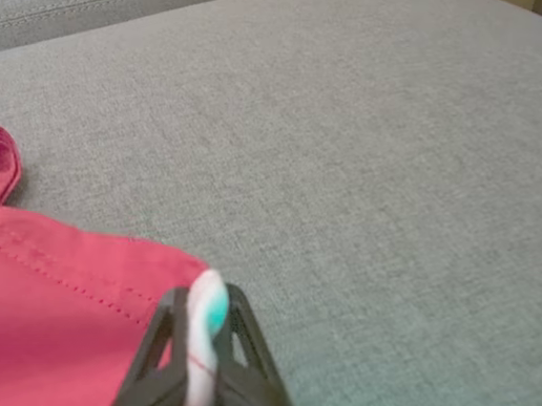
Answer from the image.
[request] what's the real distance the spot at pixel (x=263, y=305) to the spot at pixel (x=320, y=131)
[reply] Roughly 3.5 in.
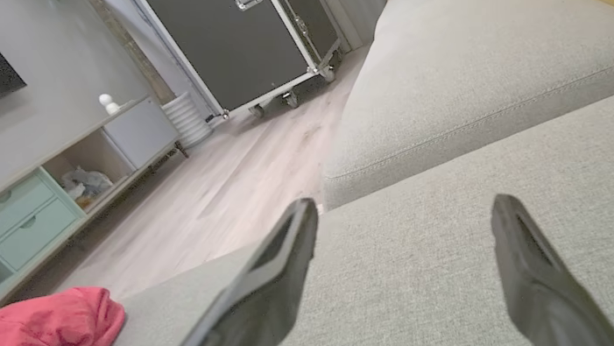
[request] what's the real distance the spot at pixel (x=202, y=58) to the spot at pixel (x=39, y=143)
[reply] Roughly 40.2 in.
